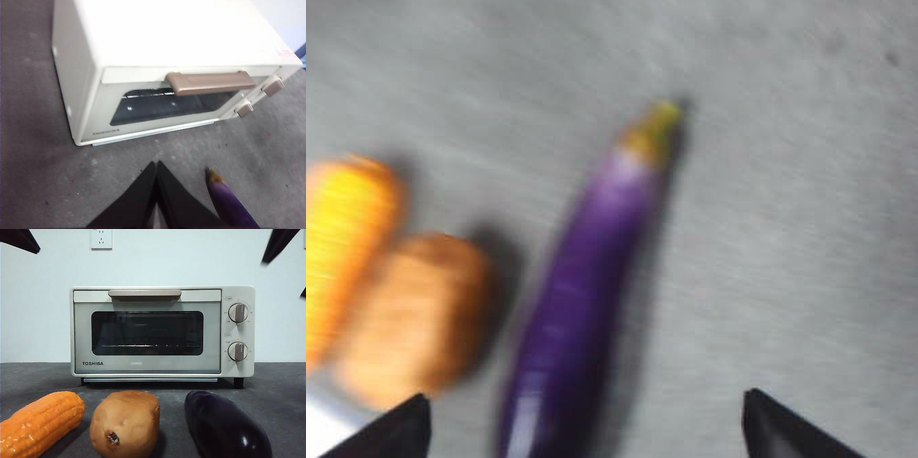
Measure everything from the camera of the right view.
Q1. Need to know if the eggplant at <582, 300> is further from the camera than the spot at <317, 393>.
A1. Nope.

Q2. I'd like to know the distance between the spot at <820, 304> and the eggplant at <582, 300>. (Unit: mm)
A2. About 101 millimeters.

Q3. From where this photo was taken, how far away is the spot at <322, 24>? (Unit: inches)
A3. About 17.0 inches.

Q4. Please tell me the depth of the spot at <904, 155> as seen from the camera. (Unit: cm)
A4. About 25.6 centimeters.

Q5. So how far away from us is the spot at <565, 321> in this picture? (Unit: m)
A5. About 0.272 meters.

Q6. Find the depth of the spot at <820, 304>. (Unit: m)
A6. About 0.260 meters.

